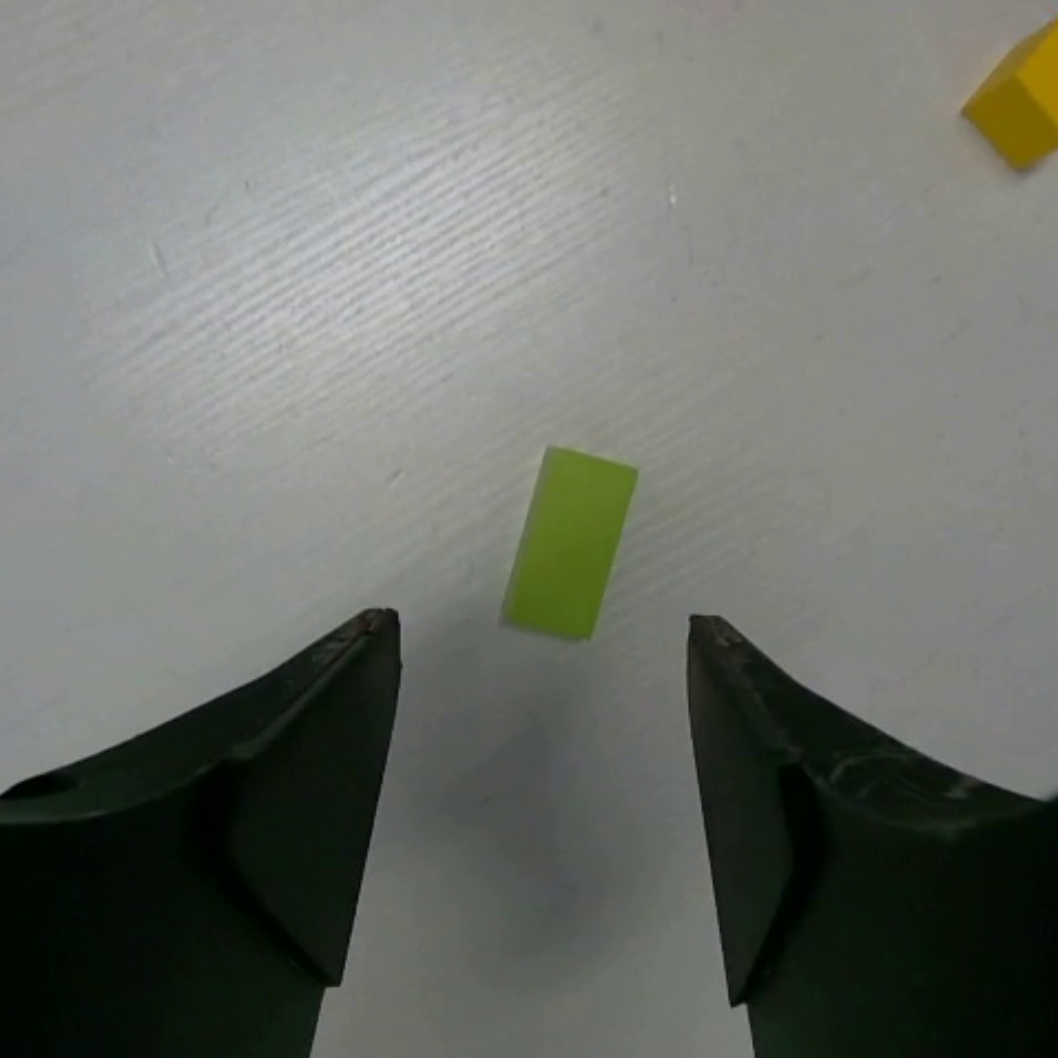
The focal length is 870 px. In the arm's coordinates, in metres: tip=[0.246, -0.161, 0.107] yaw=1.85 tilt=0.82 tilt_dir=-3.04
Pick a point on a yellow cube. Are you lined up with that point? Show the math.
Yellow cube: pixel (1052, 85)
Going straight down, the gripper lands at: (487, 567)
Offset right in the image ~ 0.150 m
Offset up in the image ~ 0.133 m
Image right, in the arm's axes = (cos(yaw), sin(yaw)) = (cos(1.85), sin(1.85)) = (-0.276, 0.961)
Image up, in the arm's axes = (-sin(yaw), cos(yaw)) = (-0.961, -0.276)
Move = offset right * image right + offset up * image up = 0.150 * (-0.276, 0.961) + 0.133 * (-0.961, -0.276) = (-0.169, 0.107) m
Goal = tip + move = (0.246, -0.161) + (-0.169, 0.107) = (0.077, -0.054) m
Length of the move = sqrt((-0.169)**2 + 0.107**2) = 0.200 m
Lined up (within 0.02 m)? 0.200 >= 0.02, so no
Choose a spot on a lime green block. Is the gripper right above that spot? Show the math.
Lime green block: pixel (583, 492)
Going straight down, the gripper lands at: (487, 567)
Offset right in the image ~ 0.025 m
Offset up in the image ~ 0.022 m
Image right, in the arm's axes = (cos(yaw), sin(yaw)) = (cos(1.85), sin(1.85)) = (-0.276, 0.961)
Image up, in the arm's axes = (-sin(yaw), cos(yaw)) = (-0.961, -0.276)
Move = offset right * image right + offset up * image up = 0.025 * (-0.276, 0.961) + 0.022 * (-0.961, -0.276) = (-0.028, 0.018) m
Goal = tip + move = (0.246, -0.161) + (-0.028, 0.018) = (0.218, -0.143) m
Length of the move = sqrt((-0.028)**2 + 0.018**2) = 0.033 m
Lined up (within 0.02 m)? 0.033 >= 0.02, so no
